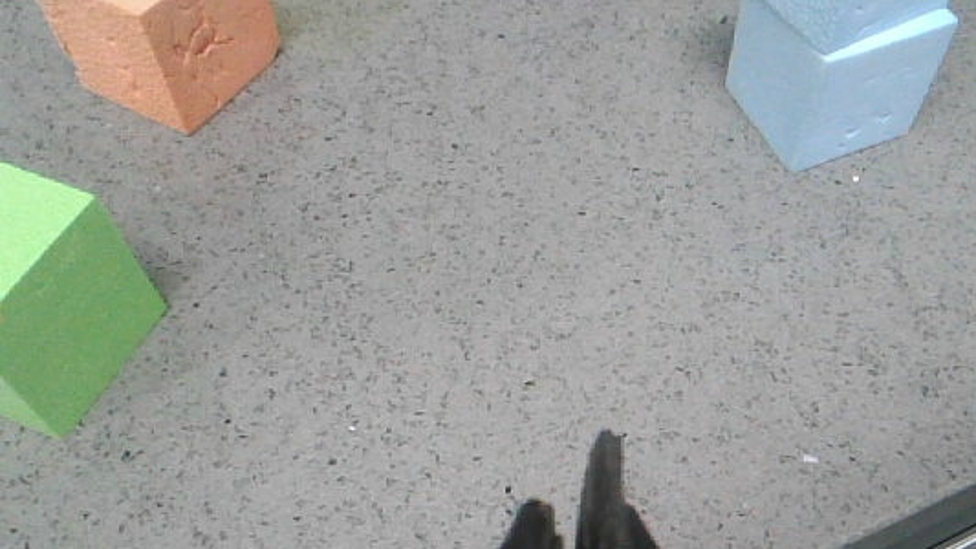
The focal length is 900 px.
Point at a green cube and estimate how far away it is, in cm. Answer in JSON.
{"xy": [59, 295], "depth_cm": 28.3}
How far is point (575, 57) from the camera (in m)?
0.41
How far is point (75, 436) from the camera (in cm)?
30.8
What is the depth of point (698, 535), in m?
0.30
